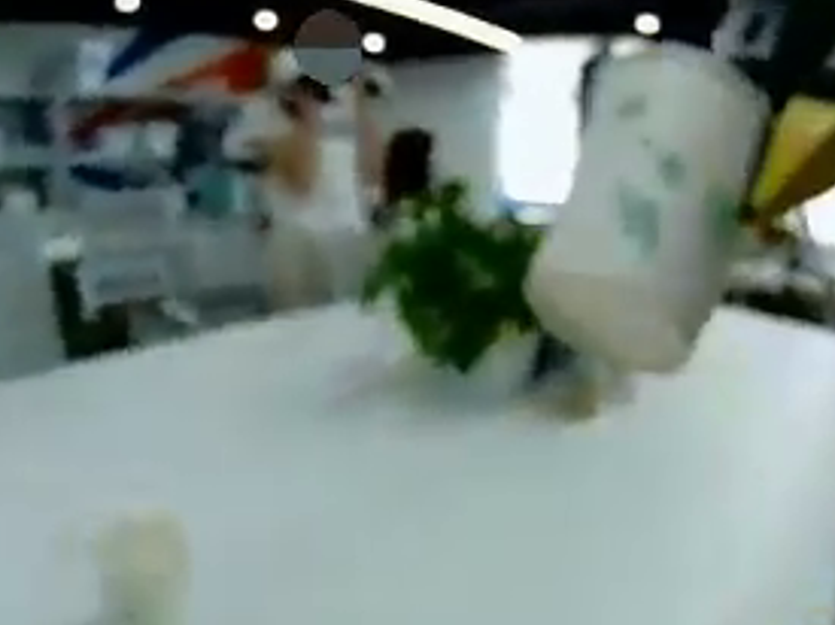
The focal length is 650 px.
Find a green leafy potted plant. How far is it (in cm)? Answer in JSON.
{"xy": [450, 265], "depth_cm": 85.6}
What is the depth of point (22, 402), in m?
0.95
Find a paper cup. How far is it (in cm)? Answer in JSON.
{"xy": [633, 262], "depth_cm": 15.2}
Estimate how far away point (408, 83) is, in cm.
653.1
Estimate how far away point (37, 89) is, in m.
4.48
